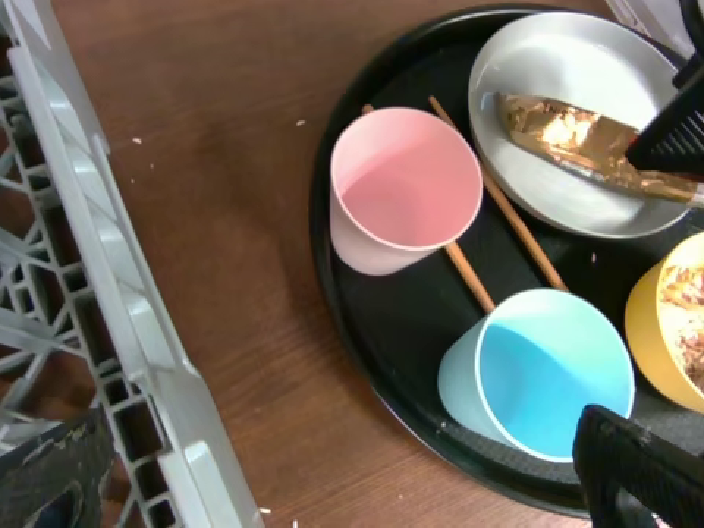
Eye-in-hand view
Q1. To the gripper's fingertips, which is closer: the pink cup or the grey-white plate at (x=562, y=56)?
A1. The pink cup

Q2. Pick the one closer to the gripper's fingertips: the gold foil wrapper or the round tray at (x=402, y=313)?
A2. The round tray

